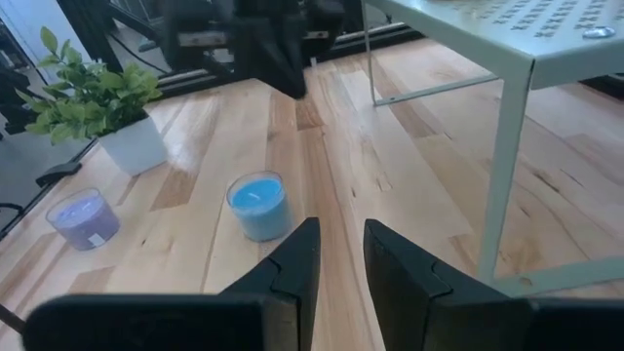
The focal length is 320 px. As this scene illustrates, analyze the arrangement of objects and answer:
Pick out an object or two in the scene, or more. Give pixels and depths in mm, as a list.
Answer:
- blue candle (260, 206): 267 mm

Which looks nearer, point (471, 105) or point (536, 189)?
point (536, 189)

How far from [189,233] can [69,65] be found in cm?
23.8

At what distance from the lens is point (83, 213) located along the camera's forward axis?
322 mm

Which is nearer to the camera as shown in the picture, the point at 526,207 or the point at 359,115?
the point at 526,207

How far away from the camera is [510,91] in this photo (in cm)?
12.9

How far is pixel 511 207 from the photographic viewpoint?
261 mm

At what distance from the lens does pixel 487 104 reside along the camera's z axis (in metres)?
0.400

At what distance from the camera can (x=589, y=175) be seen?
0.272 meters

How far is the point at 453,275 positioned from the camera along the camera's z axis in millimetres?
66

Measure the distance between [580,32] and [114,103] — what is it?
1.342ft

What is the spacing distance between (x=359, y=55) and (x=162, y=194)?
49.1 centimetres

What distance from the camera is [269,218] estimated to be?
0.270 metres

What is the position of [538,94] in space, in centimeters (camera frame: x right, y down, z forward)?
(28.6, -10.5, 39.6)

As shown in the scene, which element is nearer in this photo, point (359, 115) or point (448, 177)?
point (448, 177)

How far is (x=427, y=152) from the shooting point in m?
0.346

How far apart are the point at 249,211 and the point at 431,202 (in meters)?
0.161

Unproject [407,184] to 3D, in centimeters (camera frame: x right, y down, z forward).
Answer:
(9.3, 0.7, 30.9)
